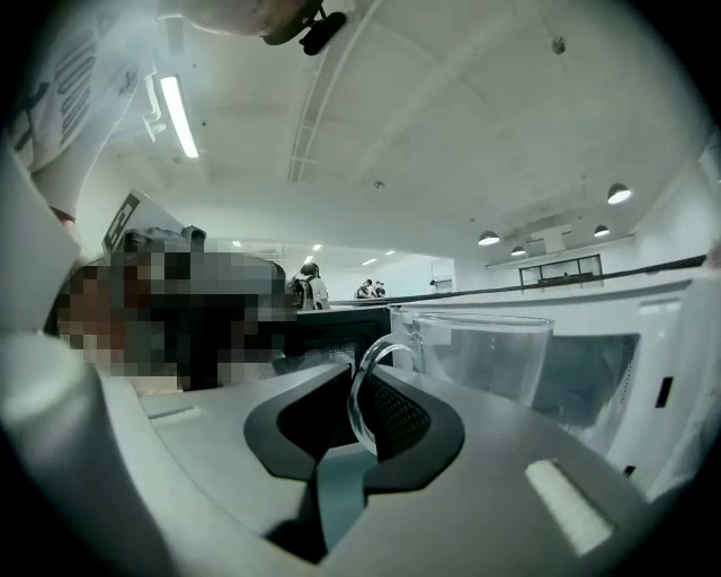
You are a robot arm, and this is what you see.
Where along the depth axis is the spot at pixel 317,169, counting from the camera? Use a full sentence.
Answer:
Along the camera's viewing axis, the spot at pixel 317,169 is 2.82 m out.
For this image, determine the depth of the spot at pixel 417,234. Use a full sentence.
Answer:
The spot at pixel 417,234 is at a depth of 4.27 m.
Of the spot at pixel 488,168 and the spot at pixel 323,143, which sits deeper in the scene? Use a full sentence.
Answer:
For the spot at pixel 488,168 versus the spot at pixel 323,143, the deeper object is the spot at pixel 488,168.
I'd like the distance from the camera to the spot at pixel 233,166. Use a full sentence.
Answer:
The spot at pixel 233,166 is at a depth of 2.22 m.
Could you figure out which of the spot at pixel 346,157 and the spot at pixel 328,219 is farther away? Use a full sentence.
Answer:
Of the spot at pixel 346,157 and the spot at pixel 328,219, the camera is farther from the spot at pixel 328,219.
Distance of the spot at pixel 328,219 relative to the spot at pixel 233,166? Use a full sentence.
Answer:
The 3D distance between the spot at pixel 233,166 and the spot at pixel 328,219 comes to 2.07 m.
